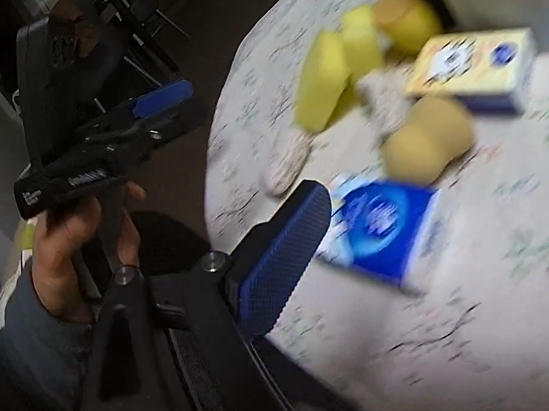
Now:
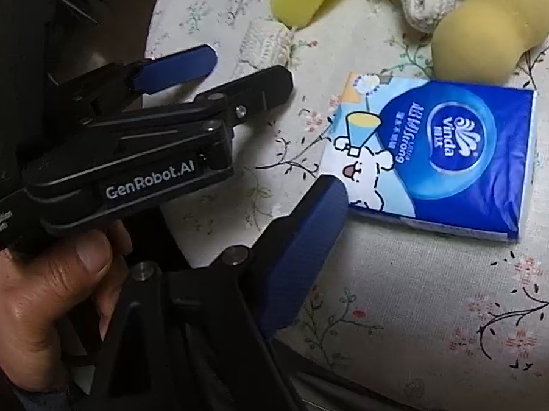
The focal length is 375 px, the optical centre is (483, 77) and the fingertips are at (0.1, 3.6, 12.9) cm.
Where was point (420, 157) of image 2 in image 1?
[359, 228]
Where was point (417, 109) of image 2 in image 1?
[363, 198]
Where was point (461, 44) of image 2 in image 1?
[398, 156]
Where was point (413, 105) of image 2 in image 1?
[362, 195]
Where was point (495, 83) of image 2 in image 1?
[418, 184]
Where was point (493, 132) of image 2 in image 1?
[404, 216]
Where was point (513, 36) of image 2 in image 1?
[433, 150]
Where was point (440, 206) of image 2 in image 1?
[367, 260]
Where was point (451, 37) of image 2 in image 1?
[393, 151]
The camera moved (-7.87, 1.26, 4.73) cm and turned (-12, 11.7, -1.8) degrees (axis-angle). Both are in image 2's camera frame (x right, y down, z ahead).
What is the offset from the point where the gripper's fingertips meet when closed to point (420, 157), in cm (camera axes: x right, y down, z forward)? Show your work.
In image 1: (359, 228)
Lens distortion: too large to triangulate
Depth ≈ 11.8 cm
Right of the camera = (x − centre x) × depth ÷ focal length = (420 − 483) × 11.8 ÷ 375 = -2.0 cm
Down from the camera = (y − centre y) × depth ÷ focal length = (157 − 77) × 11.8 ÷ 375 = 2.5 cm
From the fingertips = (right, down, depth) − fingertips = (-2.0, 2.5, 11.8) − (0.1, 3.6, 12.9) = (-2.1, -1.1, -1.1) cm
Between the fingers? maybe
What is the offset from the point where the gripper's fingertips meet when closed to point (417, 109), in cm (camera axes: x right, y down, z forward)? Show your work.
In image 1: (363, 198)
Lens distortion: too large to triangulate
Depth ≈ 12.7 cm
Right of the camera = (x − centre x) × depth ÷ focal length = (417 − 483) × 12.7 ÷ 375 = -2.2 cm
Down from the camera = (y − centre y) × depth ÷ focal length = (109 − 77) × 12.7 ÷ 375 = 1.1 cm
From the fingertips = (right, down, depth) − fingertips = (-2.2, 1.1, 12.7) − (0.1, 3.6, 12.9) = (-2.3, -2.5, -0.2) cm
Between the fingers? no
